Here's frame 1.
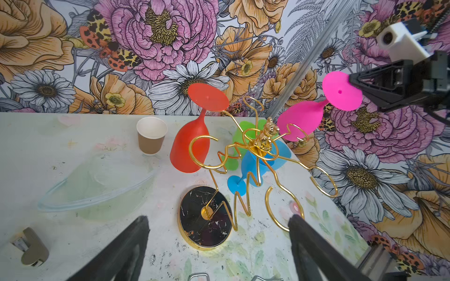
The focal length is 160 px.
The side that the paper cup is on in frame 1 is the left.
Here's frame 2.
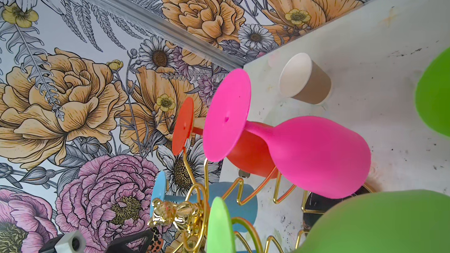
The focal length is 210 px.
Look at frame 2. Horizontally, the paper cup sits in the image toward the right.
